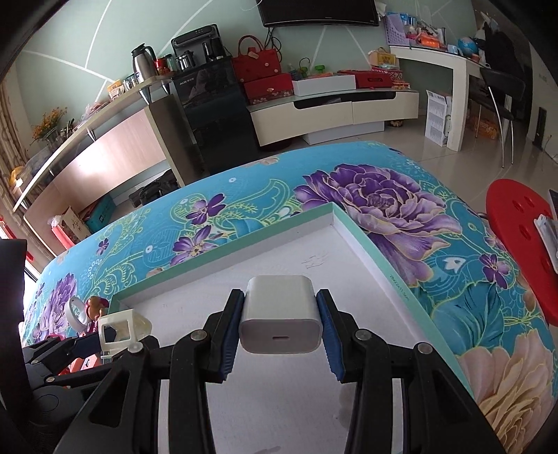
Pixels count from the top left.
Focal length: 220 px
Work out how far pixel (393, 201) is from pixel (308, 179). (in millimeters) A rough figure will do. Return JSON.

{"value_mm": 126}

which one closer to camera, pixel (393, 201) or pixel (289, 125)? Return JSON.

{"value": "pixel (393, 201)"}

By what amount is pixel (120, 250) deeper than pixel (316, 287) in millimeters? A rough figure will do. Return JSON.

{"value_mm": 110}

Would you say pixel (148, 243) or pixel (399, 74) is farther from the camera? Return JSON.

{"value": "pixel (399, 74)"}

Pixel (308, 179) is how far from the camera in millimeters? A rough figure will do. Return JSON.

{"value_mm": 302}

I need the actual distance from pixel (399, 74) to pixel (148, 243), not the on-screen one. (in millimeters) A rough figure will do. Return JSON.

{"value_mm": 1957}

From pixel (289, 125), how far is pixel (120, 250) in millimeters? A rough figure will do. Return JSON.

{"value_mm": 1164}

